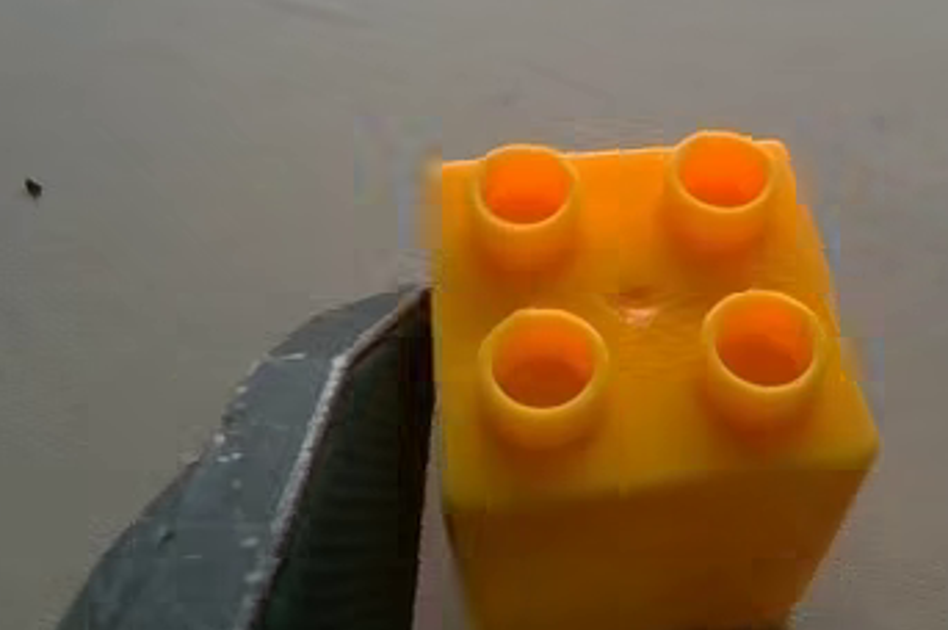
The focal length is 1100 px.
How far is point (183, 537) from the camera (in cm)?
6.4
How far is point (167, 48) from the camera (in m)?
0.153
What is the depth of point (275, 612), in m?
0.060
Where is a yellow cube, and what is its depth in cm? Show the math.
Location: (642, 388)
Edges: (438, 413), (853, 366)
Span in pixels = sqrt((853 - 438)**2 + (413 - 366)**2) = 418 px
Actual span ~ 3.3 cm
Distance = focal length * actual span / span in pixels = 1100 * 3.3 / 418 = 8.7 cm
